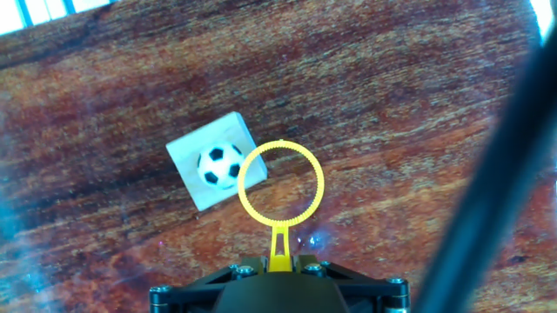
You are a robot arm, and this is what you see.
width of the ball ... 3 cm.
